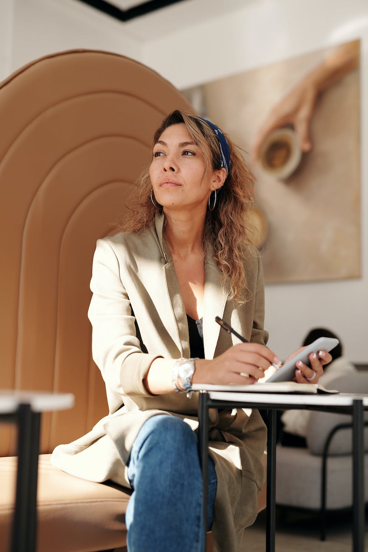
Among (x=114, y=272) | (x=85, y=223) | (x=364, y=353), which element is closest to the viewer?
(x=114, y=272)

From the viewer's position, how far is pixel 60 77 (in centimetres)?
206

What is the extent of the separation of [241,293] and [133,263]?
0.34 meters

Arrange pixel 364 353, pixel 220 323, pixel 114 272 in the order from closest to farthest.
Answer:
pixel 220 323 → pixel 114 272 → pixel 364 353

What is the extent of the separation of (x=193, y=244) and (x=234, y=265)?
0.47 ft

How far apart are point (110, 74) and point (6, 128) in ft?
1.69

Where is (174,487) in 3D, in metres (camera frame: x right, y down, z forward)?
(-0.02, 0.42, 1.22)

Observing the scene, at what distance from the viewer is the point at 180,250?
6.05ft

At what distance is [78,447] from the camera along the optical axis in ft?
5.16

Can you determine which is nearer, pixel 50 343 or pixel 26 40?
pixel 50 343

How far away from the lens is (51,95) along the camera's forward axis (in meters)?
2.02

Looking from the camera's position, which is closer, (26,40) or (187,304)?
(187,304)

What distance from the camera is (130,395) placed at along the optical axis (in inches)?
56.3

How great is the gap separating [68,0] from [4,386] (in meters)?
3.91

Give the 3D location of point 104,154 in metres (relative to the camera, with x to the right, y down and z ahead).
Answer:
(-0.28, -0.43, 2.17)

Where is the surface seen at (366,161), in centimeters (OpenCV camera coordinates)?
(119, -75, 398)

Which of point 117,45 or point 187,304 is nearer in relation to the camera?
point 187,304

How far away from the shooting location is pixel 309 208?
4188 mm

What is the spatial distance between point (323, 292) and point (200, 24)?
8.25 feet

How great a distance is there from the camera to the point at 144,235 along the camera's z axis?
1.78m

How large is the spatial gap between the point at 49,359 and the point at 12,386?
0.15 meters

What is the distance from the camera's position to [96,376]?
2.04m

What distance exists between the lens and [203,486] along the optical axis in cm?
124
